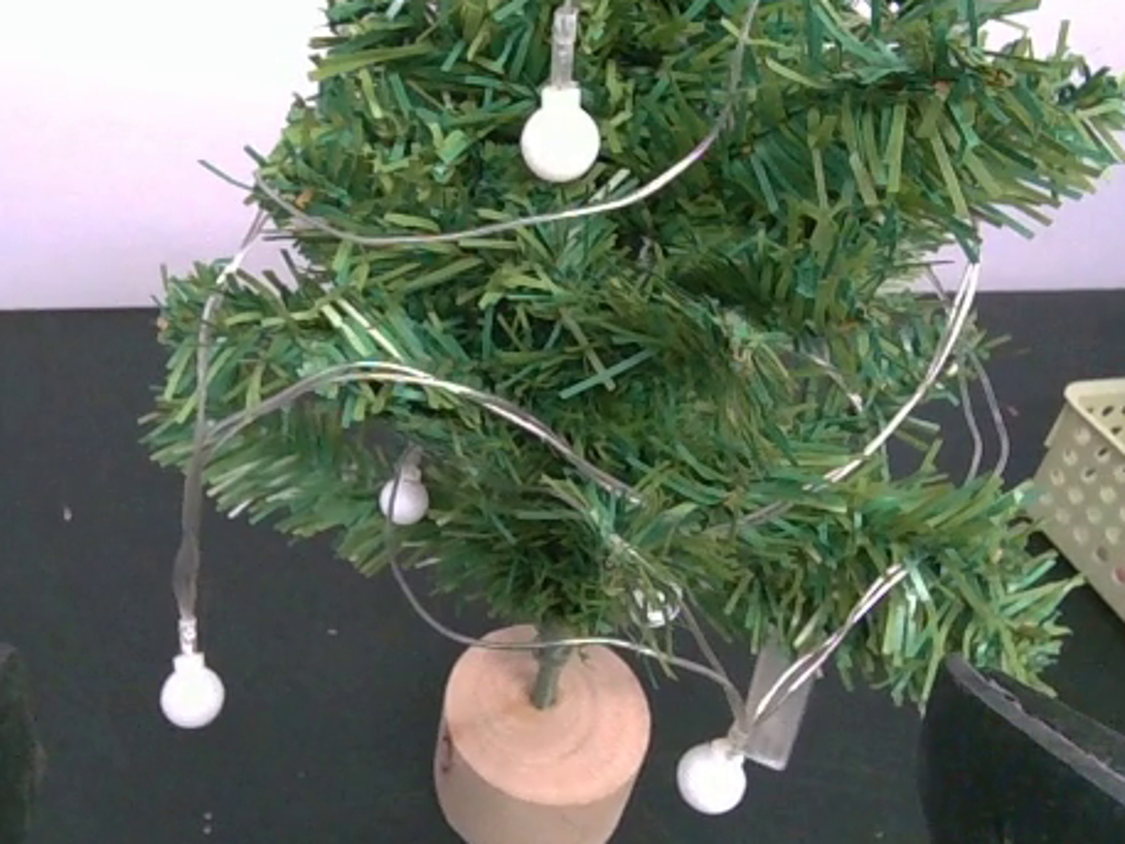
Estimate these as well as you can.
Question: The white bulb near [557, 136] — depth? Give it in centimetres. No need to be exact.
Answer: ~19 centimetres

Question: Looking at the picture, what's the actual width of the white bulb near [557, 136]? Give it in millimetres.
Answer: ~15 millimetres

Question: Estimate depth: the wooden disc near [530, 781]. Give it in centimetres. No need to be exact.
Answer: ~35 centimetres

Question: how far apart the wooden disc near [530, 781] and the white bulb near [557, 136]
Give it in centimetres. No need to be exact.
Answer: ~25 centimetres

